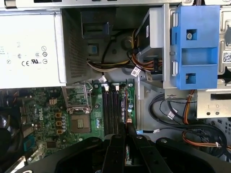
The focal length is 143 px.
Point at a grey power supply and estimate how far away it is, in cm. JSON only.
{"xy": [29, 47], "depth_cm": 15.1}
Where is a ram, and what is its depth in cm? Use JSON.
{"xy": [125, 107], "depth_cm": 29.7}
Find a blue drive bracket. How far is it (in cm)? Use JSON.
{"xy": [195, 47], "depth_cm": 14.1}
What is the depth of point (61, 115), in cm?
30.2
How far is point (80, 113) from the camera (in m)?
0.306
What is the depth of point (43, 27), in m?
0.149
